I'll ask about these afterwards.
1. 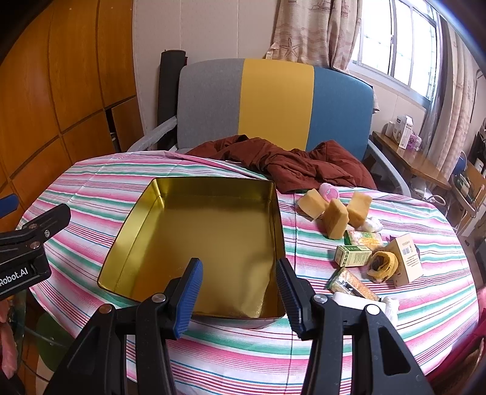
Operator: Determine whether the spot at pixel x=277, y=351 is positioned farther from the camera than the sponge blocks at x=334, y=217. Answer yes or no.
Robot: No.
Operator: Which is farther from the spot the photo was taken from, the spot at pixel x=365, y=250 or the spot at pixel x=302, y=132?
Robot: spot at pixel x=302, y=132
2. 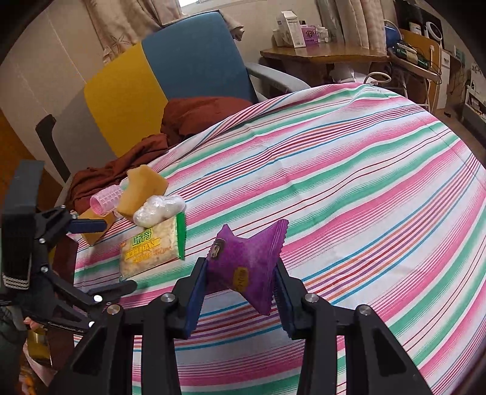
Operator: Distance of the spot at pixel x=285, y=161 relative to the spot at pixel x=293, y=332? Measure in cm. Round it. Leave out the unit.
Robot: 21
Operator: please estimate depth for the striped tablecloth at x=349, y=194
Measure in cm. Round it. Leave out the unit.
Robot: 17
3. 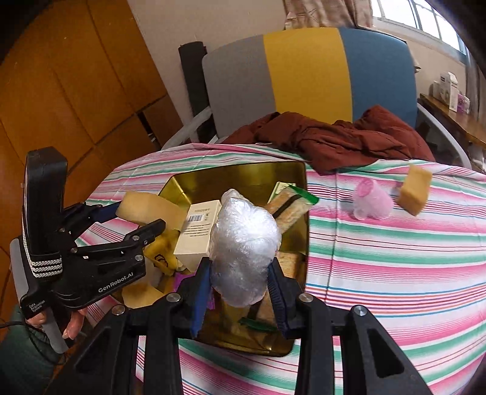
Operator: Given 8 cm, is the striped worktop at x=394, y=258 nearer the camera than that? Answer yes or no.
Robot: No.
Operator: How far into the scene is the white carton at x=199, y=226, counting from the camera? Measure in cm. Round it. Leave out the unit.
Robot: 25
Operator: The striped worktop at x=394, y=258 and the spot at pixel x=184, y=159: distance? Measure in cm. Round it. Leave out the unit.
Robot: 56
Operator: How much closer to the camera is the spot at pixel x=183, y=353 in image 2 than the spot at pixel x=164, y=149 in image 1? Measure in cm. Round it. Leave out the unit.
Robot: 105
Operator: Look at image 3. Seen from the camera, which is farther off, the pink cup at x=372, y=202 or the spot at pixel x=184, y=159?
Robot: spot at pixel x=184, y=159
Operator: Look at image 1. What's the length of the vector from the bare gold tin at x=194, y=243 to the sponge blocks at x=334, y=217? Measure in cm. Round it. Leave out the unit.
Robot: 27
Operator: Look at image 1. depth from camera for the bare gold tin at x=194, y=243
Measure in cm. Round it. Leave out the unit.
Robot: 33
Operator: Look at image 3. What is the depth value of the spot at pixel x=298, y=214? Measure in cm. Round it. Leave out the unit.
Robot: 21
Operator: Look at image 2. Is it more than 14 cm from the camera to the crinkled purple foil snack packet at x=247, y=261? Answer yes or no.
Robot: No.
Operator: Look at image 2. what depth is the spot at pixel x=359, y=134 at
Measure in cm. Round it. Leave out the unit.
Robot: 22
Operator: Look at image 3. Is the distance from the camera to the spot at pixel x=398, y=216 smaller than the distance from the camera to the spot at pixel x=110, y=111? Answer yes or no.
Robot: Yes.
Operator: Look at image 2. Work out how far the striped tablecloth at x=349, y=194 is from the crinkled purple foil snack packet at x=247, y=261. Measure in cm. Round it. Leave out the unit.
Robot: 14
